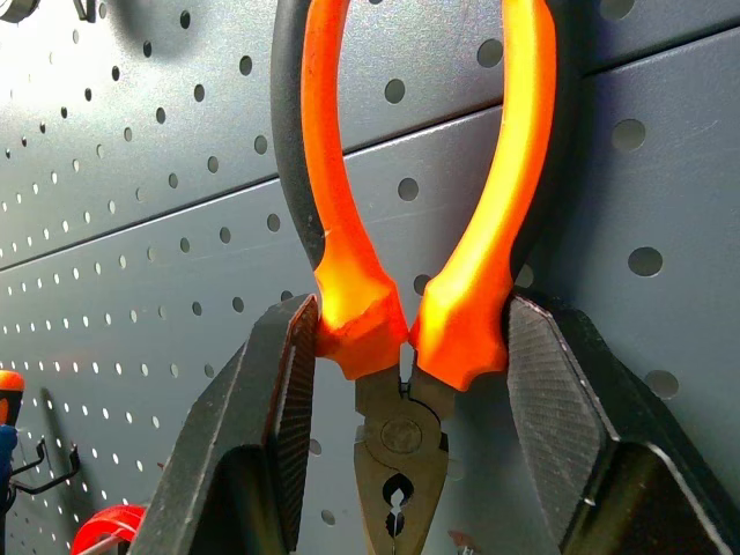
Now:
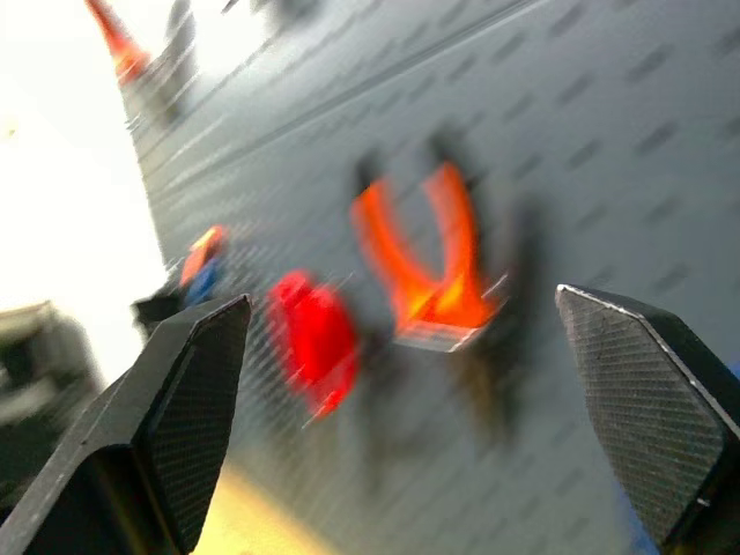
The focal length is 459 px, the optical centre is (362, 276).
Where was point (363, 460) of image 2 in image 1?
out of view
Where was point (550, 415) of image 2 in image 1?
out of view
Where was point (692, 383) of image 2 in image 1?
on the gripper
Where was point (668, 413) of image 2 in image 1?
on the gripper
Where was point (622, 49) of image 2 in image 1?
out of view
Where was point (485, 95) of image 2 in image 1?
hidden
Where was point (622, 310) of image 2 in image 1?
on the gripper
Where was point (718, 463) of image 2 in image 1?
on the gripper
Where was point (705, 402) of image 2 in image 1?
on the gripper
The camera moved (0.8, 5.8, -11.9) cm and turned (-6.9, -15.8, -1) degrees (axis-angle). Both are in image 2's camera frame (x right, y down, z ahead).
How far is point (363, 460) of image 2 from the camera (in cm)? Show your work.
Match in image 1: out of view, so can't triangulate
Depth ≈ 33.5 cm
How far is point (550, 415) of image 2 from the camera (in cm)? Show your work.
Match in image 1: out of view, so can't triangulate
Depth ≈ 21.1 cm
